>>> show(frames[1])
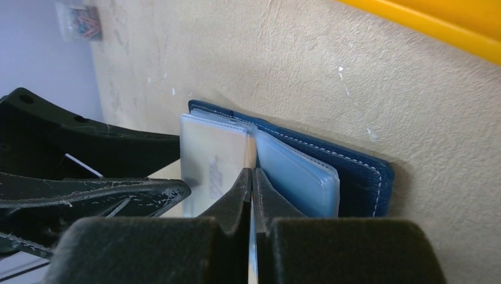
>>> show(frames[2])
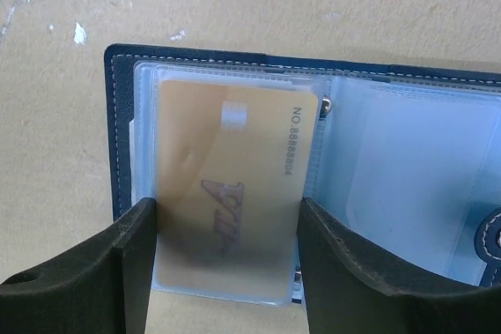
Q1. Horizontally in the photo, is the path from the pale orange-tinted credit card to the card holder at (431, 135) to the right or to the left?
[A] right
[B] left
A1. [A]

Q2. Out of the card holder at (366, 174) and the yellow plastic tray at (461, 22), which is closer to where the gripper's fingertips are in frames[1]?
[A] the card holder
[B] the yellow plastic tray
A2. [A]

